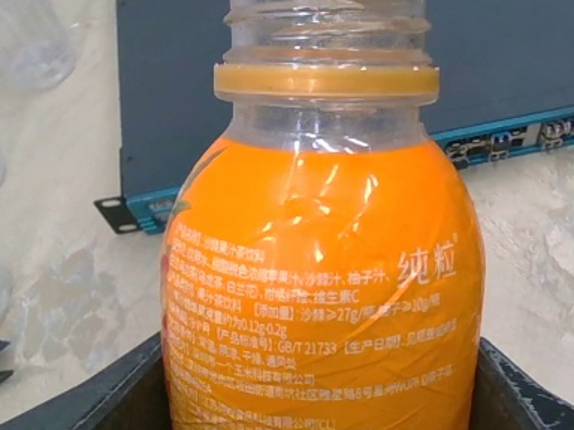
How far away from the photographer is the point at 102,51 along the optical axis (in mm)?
569

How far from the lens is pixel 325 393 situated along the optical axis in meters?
0.100

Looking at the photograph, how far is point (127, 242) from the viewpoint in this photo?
46.4 centimetres

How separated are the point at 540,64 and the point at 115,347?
34.3 cm

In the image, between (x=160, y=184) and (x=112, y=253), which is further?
(x=112, y=253)

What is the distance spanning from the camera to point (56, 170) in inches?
19.98

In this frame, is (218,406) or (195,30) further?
(195,30)

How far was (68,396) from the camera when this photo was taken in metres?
0.108

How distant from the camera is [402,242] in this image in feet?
0.324

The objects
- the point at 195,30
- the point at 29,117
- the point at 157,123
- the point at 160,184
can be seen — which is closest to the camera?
the point at 160,184

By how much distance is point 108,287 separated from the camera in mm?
447

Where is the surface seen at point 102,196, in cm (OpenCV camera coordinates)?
(-13.3, -1.3, 48.8)

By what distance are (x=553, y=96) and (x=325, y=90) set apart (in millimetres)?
372

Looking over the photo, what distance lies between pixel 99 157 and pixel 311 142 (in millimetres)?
431

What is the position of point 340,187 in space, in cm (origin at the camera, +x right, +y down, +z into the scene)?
(0.8, -0.4, 10.0)

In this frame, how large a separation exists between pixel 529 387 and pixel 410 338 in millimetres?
24

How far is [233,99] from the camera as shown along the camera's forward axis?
0.361 ft

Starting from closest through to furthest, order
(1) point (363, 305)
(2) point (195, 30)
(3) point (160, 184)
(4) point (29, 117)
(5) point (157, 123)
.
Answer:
(1) point (363, 305)
(3) point (160, 184)
(5) point (157, 123)
(2) point (195, 30)
(4) point (29, 117)

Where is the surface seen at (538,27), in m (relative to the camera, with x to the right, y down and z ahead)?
(0.183, -0.136, 0.456)

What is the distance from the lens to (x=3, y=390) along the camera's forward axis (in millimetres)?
419

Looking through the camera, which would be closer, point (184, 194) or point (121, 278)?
point (184, 194)

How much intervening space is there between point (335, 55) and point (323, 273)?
0.034 metres
